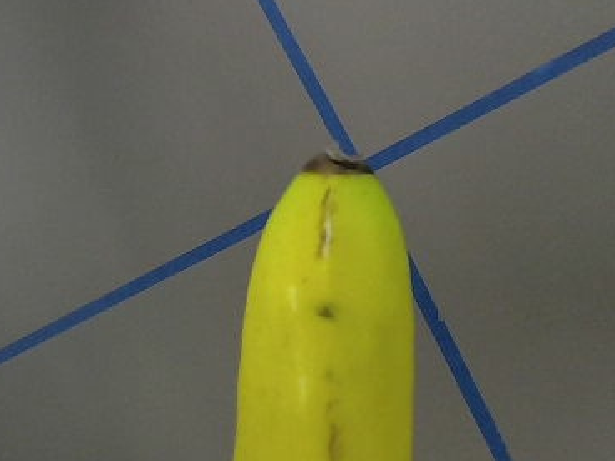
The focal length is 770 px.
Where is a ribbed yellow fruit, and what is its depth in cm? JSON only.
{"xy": [340, 423], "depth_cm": 17.6}
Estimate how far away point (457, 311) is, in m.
0.475
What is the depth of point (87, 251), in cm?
57.3
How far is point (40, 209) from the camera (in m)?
0.590
